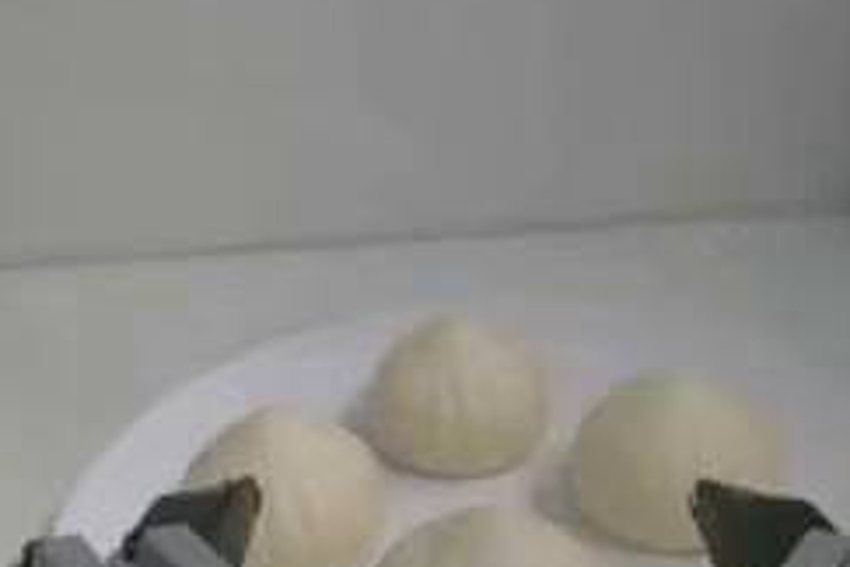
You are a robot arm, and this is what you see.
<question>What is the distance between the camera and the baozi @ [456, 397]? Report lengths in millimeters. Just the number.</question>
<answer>466</answer>
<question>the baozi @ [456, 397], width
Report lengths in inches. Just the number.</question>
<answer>2.9</answer>
